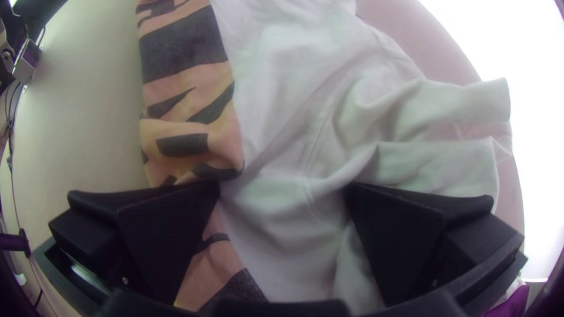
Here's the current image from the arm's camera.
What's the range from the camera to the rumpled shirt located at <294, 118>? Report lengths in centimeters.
About 10.5 centimeters

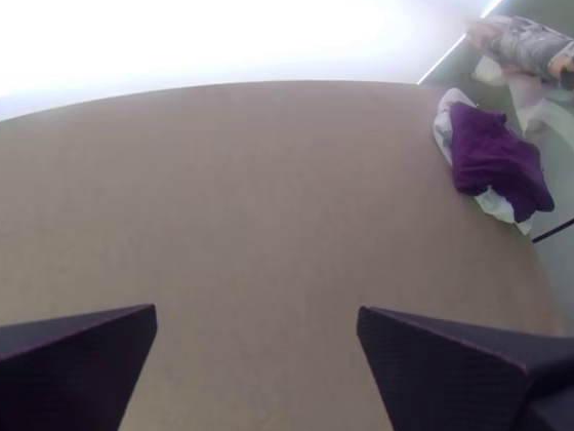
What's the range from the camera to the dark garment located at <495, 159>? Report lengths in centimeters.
About 58.2 centimeters

